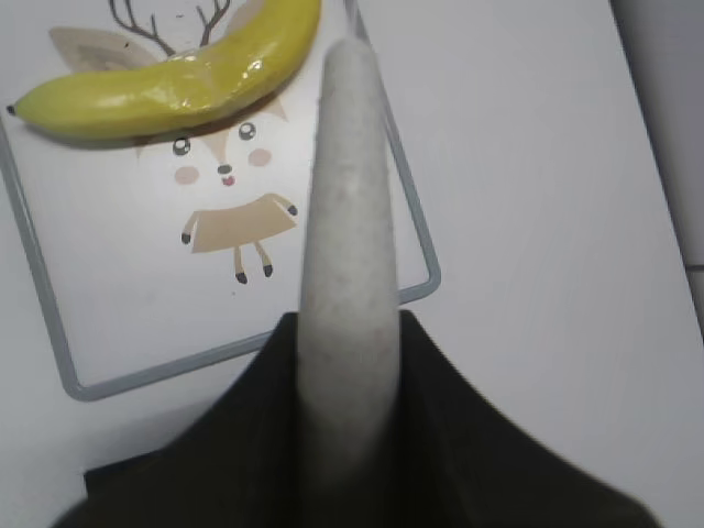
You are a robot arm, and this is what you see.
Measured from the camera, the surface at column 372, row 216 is 3.9 inches away.
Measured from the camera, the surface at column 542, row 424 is 13.7 inches away.
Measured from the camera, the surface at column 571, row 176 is 14.2 inches away.
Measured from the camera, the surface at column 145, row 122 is 11.3 inches away.
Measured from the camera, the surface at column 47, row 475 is 11.6 inches away.
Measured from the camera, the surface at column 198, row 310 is 12.1 inches away.
